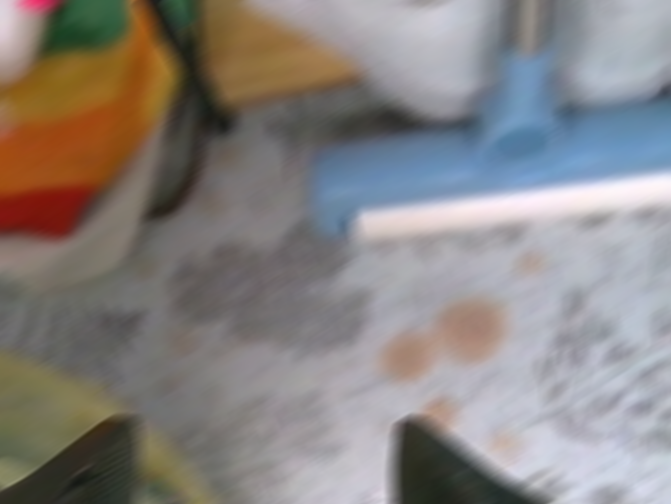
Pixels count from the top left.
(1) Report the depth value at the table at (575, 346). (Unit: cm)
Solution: Seen from the camera, the table at (575, 346) lies at a depth of 44.2 centimeters.
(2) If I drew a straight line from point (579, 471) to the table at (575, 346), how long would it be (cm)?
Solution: Between point (579, 471) and the table at (575, 346), the distance is 7.0 centimeters.
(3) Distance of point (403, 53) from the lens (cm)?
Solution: The camera's distance to point (403, 53) comes out to 36.5 centimeters.
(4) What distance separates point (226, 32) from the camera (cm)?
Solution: From the lens, point (226, 32) is about 51.4 centimeters away.
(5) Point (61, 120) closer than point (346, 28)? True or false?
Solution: False.
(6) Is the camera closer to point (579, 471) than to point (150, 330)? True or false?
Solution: True.
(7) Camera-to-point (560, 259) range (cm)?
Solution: In camera coordinates, point (560, 259) has a depth of 46.0 centimeters.
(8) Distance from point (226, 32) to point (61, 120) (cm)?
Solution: As the crow flies, point (61, 120) to point (226, 32) is 12.2 centimeters.
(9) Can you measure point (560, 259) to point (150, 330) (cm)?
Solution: The distance from point (560, 259) to point (150, 330) is 25.5 centimeters.
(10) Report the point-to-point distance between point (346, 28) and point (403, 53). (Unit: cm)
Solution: A string stretched from point (346, 28) to point (403, 53) would measure 2.9 centimeters.
